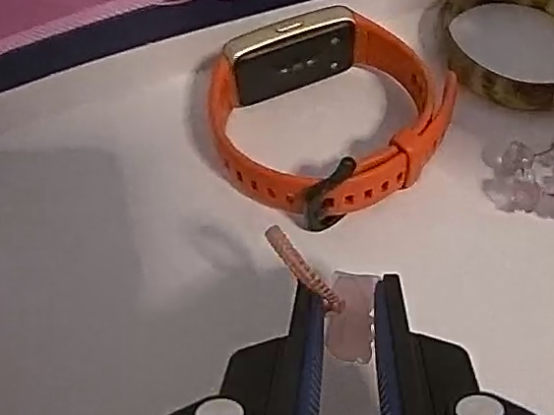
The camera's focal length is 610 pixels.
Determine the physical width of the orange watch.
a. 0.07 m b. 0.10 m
a

